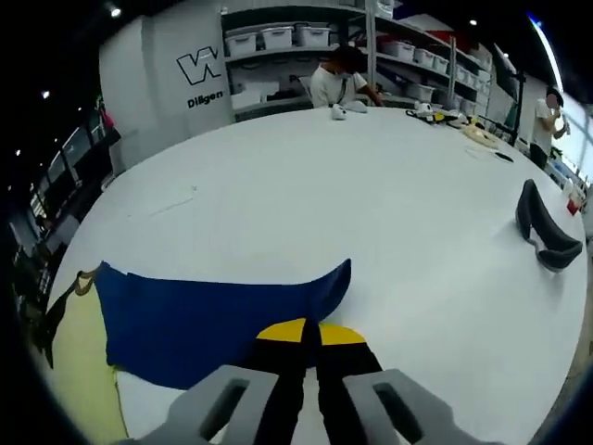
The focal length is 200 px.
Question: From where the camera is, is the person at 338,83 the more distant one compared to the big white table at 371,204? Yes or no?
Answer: Yes.

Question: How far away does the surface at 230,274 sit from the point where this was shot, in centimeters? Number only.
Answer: 19.4

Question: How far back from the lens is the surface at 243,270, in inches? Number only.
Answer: 7.8

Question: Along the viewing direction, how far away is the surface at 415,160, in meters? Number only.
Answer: 0.351

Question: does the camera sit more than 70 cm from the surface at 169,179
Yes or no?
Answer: No.

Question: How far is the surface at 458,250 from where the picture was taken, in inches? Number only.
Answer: 7.3

